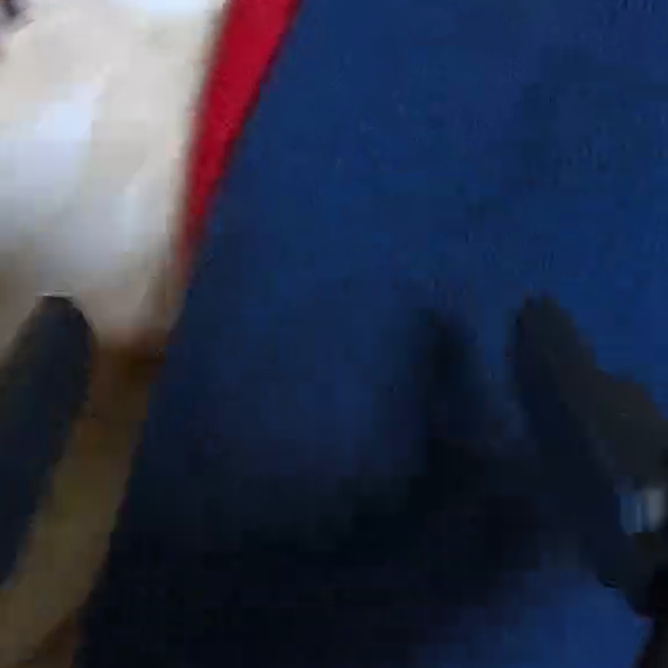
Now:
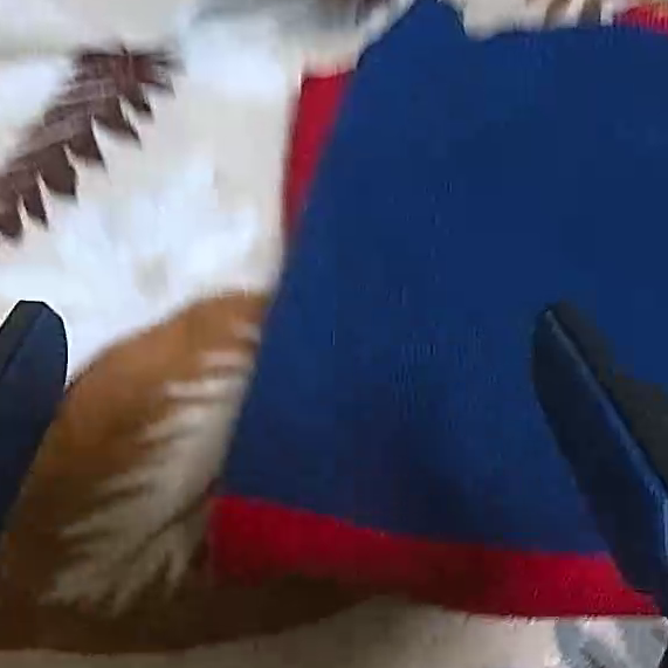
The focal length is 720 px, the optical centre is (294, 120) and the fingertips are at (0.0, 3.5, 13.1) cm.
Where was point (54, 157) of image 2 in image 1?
out of view
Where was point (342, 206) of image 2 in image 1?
[270, 176]
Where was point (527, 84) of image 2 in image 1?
[529, 28]
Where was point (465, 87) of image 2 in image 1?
[451, 19]
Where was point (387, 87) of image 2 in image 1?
[350, 9]
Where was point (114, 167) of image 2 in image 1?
out of view
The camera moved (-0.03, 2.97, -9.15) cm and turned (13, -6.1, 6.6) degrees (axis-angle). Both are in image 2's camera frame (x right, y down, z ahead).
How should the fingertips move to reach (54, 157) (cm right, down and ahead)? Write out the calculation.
Same point in image 1: out of view, so can't triangulate
Estimated depth ~ 29.9 cm
Right of the camera ~ -10.4 cm
Down from the camera ~ 1.6 cm
Offset = (right, down, depth) - fingertips = (-10.4, 1.6, 29.9) - (0.0, 3.5, 13.1) = (-10.4, -1.9, 16.8) cm
Would the fingertips close on that exact spot? no
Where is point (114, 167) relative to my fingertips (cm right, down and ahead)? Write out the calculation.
Same point in image 1: out of view, so can't triangulate
Estimated depth ~ 29.2 cm
Right of the camera ~ -7.5 cm
Down from the camera ~ 2.0 cm
Offset = (right, down, depth) - fingertips = (-7.5, 2.0, 29.2) - (0.0, 3.5, 13.1) = (-7.5, -1.5, 16.1) cm
Would the fingertips close on that exact spot? no
